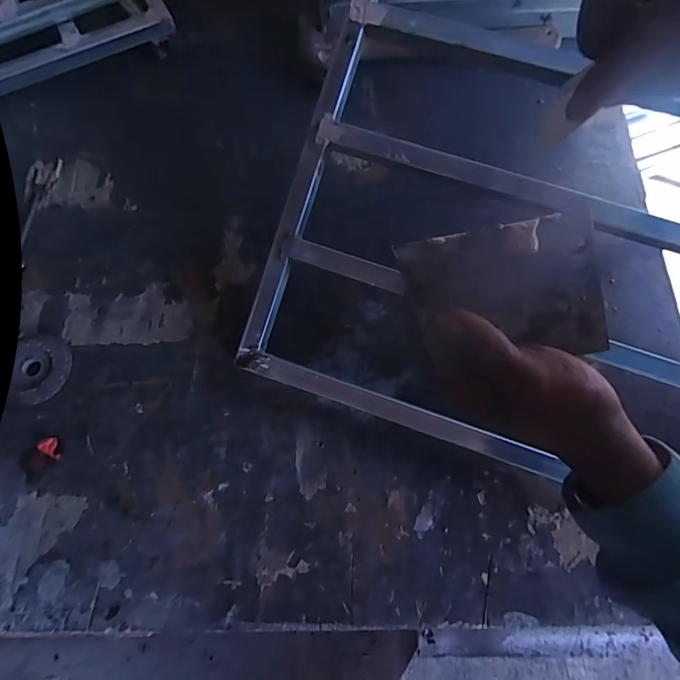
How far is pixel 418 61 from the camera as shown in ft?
1.700

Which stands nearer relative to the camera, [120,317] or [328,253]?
[328,253]

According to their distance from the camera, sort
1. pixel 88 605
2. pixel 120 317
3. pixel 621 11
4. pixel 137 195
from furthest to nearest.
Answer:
pixel 137 195 > pixel 120 317 > pixel 88 605 > pixel 621 11

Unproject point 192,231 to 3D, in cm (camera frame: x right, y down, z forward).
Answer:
(-16.4, -12.1, 47.0)

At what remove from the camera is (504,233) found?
0.874 ft

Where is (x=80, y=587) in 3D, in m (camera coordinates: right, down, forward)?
(-0.217, 0.207, 0.353)

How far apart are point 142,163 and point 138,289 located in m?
0.162

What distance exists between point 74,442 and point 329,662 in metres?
0.299

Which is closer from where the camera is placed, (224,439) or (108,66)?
(224,439)

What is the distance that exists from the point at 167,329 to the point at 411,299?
27.3cm

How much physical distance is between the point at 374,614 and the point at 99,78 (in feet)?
2.185

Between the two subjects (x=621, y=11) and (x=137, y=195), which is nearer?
(x=621, y=11)

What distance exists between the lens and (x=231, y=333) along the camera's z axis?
42.8cm

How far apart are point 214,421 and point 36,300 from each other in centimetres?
22.9

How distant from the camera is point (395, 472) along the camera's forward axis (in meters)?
0.386

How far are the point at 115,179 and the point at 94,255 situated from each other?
9.6cm

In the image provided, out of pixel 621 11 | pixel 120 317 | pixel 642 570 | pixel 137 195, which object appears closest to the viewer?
pixel 621 11

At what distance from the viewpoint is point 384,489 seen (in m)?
0.382

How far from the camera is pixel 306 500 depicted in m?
0.380

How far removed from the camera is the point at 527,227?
0.871ft

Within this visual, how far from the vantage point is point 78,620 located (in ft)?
1.128

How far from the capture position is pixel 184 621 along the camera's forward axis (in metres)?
0.348

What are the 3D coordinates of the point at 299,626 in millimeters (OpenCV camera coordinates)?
(-34, 236, 347)
